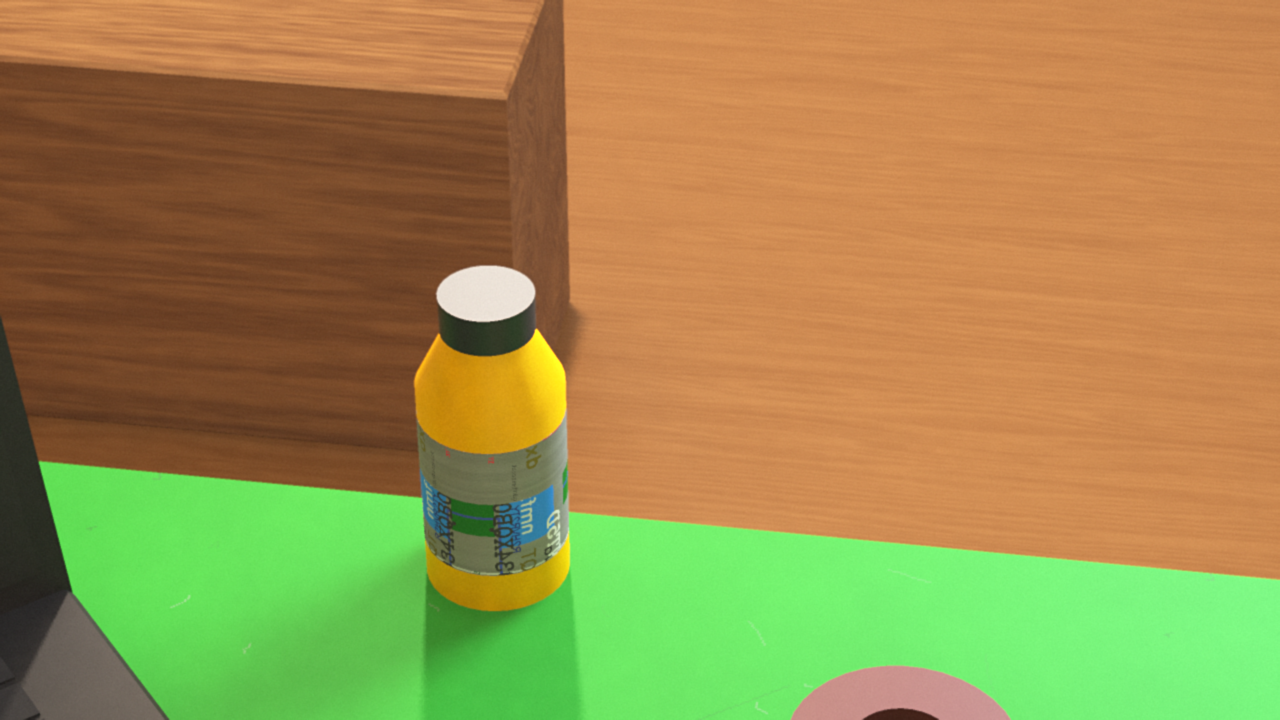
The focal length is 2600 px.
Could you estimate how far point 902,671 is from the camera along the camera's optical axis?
2.575 feet

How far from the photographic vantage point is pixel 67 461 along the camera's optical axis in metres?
2.35

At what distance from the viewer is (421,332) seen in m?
2.28

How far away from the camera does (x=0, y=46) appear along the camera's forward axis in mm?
2191

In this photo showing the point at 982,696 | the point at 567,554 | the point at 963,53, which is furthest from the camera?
the point at 963,53

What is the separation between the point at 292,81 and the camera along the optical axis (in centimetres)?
214.8

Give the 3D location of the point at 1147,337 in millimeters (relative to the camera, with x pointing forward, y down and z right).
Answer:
(2504, -22, 490)

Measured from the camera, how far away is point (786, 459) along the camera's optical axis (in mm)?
2352

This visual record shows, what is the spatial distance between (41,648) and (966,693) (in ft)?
0.94

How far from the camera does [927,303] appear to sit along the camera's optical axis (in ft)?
8.37

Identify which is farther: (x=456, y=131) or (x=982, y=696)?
(x=456, y=131)

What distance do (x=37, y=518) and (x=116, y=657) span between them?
5.2cm

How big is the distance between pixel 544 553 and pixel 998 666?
0.15 m

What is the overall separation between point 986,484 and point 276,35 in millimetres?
739

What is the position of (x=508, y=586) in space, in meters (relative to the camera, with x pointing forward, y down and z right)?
(0.831, 0.072, -0.042)

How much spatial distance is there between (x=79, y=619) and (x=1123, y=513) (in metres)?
1.59

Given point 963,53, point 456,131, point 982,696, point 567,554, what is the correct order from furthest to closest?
point 963,53 > point 456,131 > point 567,554 > point 982,696

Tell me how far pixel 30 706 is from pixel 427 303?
1484 mm

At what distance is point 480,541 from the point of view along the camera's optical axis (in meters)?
0.82

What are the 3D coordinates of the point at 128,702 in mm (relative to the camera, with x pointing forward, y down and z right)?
(785, 104, -155)

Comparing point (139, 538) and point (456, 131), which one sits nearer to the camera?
point (139, 538)

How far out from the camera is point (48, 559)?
32.33 inches
